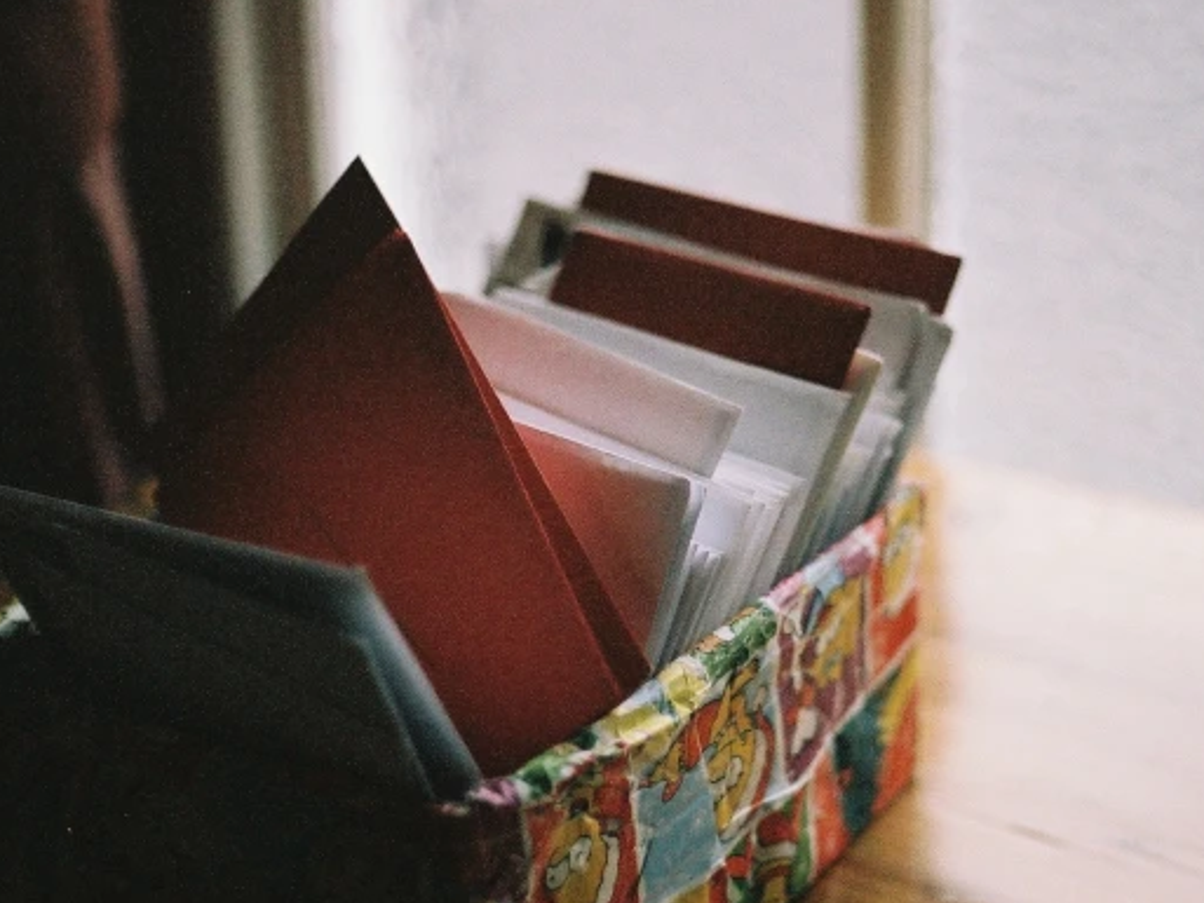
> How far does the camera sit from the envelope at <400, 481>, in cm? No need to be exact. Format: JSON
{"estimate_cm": 70}
